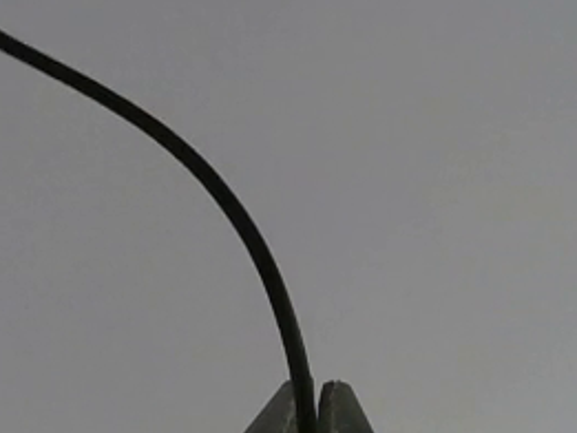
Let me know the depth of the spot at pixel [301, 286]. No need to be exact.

Close to 76 centimeters.

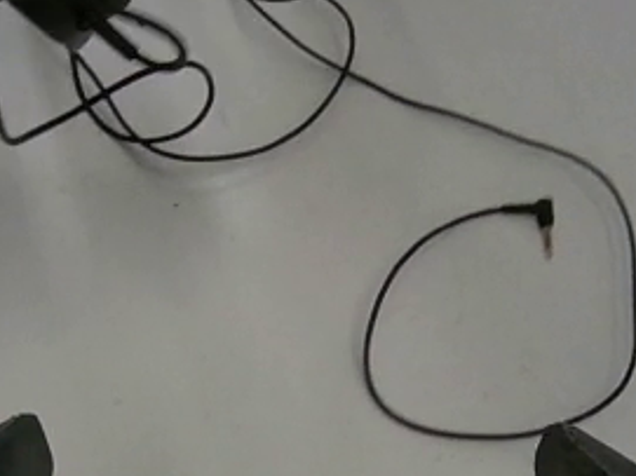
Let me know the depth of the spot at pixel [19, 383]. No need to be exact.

Close to 34 centimeters.

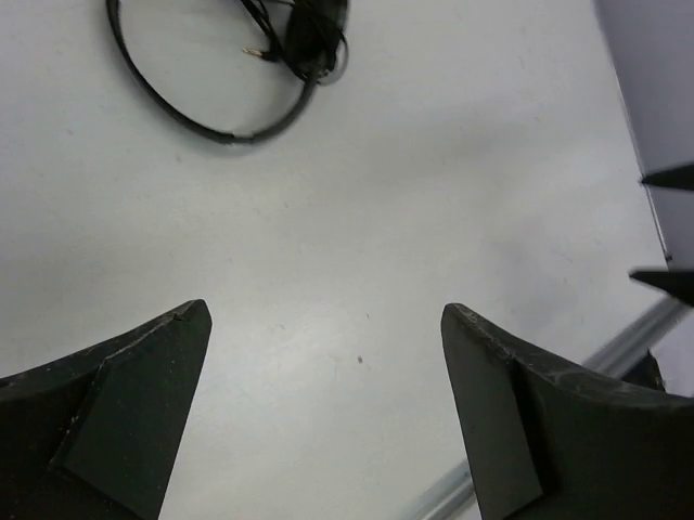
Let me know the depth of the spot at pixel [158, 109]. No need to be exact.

Close to 31 centimeters.

